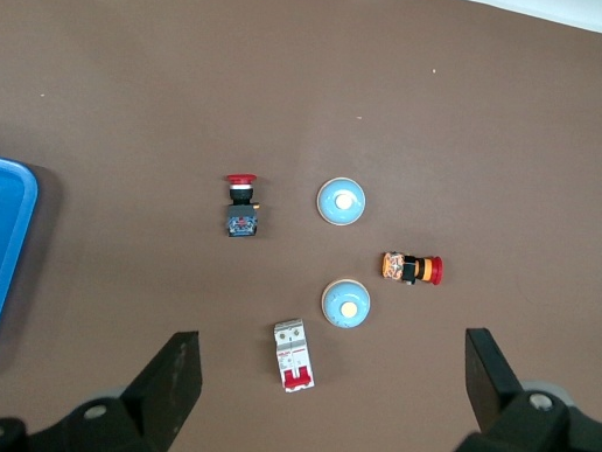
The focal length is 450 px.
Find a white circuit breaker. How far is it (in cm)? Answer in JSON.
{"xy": [293, 357], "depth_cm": 53.4}
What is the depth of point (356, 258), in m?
0.61
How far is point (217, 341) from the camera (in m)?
0.58
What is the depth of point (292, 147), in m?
0.61
